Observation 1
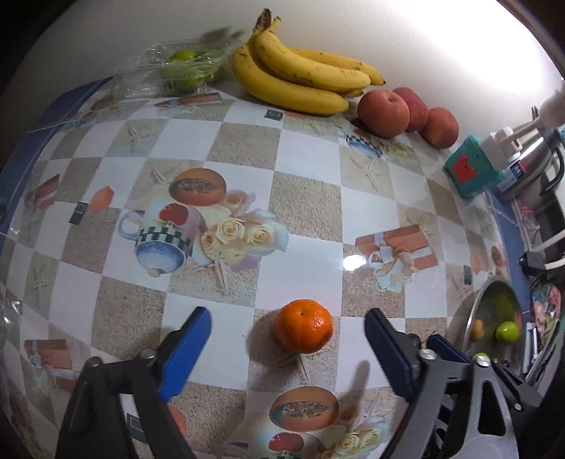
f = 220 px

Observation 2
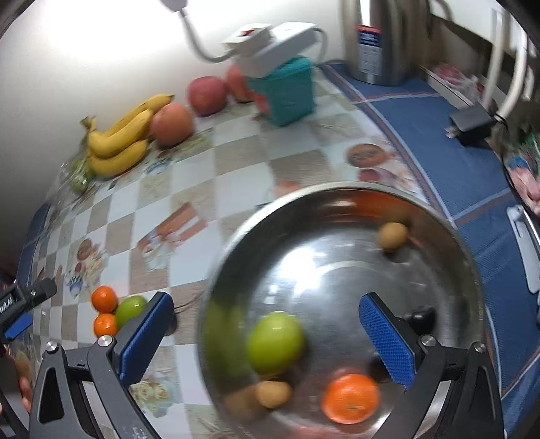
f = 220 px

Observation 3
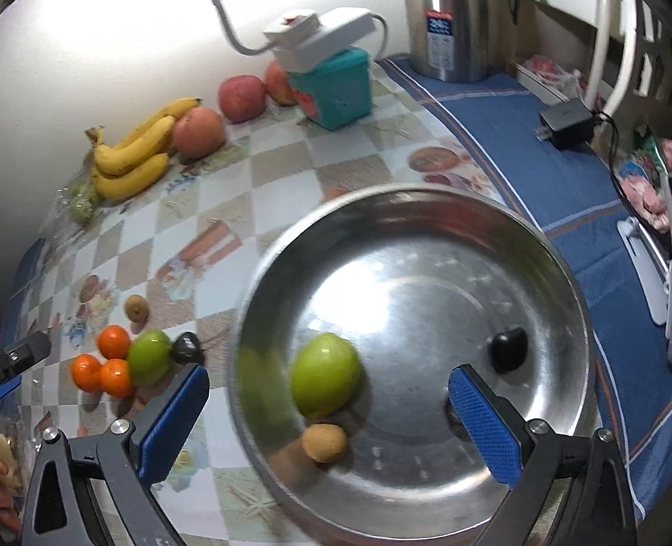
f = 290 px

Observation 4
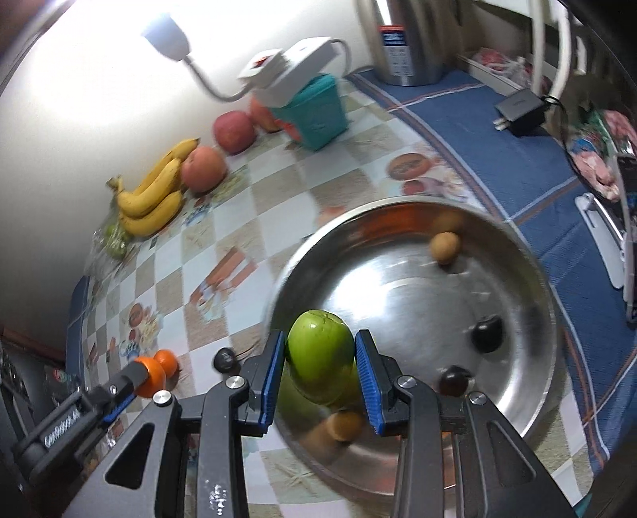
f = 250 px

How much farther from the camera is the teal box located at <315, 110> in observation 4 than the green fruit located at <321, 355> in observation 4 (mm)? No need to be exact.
Around 131 millimeters, I think.
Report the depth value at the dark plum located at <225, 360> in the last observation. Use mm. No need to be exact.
About 210 millimeters from the camera.
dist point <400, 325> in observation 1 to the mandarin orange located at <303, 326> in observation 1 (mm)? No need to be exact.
Around 104 millimeters, point to point.
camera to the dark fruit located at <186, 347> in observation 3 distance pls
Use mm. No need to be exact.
It's roughly 189 millimeters from the lens.
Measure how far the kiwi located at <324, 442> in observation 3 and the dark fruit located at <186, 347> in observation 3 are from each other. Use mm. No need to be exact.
It's about 125 millimeters.
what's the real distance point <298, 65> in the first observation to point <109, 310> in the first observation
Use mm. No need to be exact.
Just about 317 millimeters.
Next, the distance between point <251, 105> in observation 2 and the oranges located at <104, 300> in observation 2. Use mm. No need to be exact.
About 364 millimeters apart.
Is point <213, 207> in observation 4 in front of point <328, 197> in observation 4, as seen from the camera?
no
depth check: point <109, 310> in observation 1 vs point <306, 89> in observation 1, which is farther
Point <306, 89> in observation 1 is farther.
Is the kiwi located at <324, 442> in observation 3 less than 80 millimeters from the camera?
no
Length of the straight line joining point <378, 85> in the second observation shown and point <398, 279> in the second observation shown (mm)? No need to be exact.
That's roughly 347 millimeters.
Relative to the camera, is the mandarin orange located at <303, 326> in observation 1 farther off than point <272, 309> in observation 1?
no
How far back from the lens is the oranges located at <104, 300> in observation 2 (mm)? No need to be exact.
About 187 millimeters from the camera.
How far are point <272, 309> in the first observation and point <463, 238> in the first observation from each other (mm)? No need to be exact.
I'd say 268 millimeters.
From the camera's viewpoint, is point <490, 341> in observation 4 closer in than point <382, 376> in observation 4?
no
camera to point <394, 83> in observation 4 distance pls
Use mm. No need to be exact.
Somewhere near 306 millimeters.
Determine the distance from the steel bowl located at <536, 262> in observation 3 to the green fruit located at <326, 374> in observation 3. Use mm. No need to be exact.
I'd say 160 millimeters.
